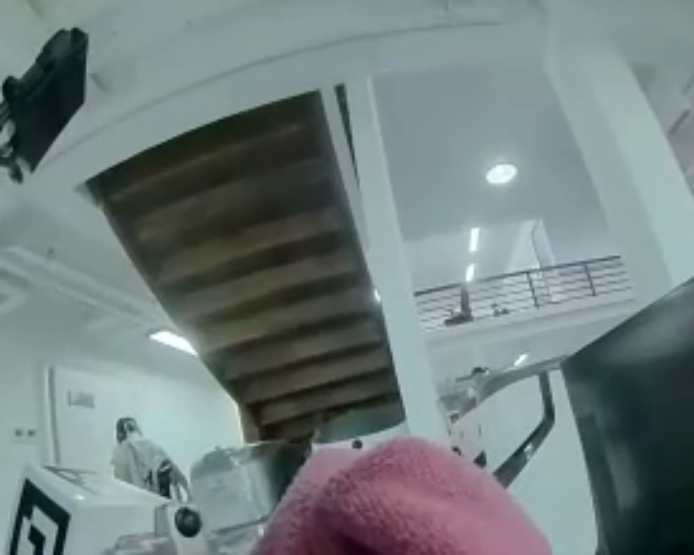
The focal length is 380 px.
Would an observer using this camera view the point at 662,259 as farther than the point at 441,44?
No

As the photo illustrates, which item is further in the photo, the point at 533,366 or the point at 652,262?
the point at 533,366

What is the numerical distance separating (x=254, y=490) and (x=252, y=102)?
1.882 m

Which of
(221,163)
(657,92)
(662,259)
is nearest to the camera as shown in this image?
(662,259)

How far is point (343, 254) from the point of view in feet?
8.164

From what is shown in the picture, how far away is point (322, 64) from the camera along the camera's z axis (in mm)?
1668

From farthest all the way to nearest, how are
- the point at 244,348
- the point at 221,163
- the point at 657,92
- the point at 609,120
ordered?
the point at 657,92 > the point at 244,348 > the point at 221,163 > the point at 609,120

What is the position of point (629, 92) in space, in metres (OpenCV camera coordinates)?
(0.967, -0.779, 1.187)

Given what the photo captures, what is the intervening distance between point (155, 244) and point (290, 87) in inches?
49.47

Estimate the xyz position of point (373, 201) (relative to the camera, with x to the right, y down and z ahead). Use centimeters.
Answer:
(9.1, -27.8, 147.6)

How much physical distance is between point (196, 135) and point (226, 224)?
1.777ft

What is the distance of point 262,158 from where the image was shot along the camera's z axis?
216.8 cm

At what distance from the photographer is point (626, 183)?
1084 mm

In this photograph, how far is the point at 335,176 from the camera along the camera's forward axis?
88.28 inches

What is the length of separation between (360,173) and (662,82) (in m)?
5.549

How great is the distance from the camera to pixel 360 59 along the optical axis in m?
1.656

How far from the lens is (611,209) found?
1.209 m

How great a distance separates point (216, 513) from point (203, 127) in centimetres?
195.8

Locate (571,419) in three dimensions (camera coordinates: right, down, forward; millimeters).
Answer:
(824, 515, 1196)

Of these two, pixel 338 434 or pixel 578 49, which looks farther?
pixel 338 434

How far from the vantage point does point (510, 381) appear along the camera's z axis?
1.357m

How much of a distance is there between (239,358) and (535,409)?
7.260ft

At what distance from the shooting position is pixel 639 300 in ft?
3.533
